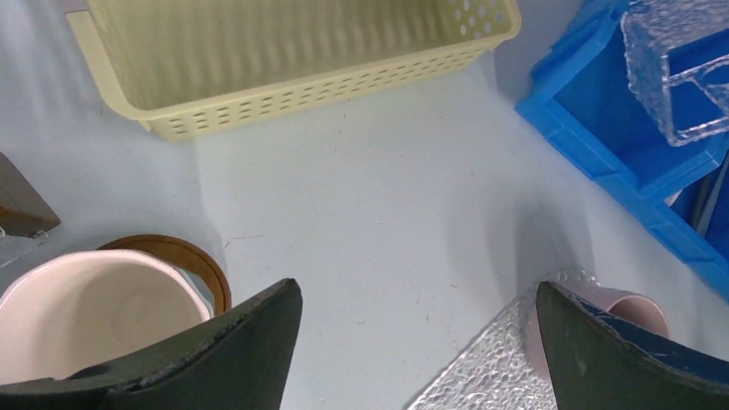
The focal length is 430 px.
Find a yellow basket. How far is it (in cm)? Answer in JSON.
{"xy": [207, 63], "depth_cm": 33.1}
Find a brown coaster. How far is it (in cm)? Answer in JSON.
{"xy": [166, 247], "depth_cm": 29.1}
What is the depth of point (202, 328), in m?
0.102
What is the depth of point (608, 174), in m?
0.416
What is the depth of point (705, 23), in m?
0.294
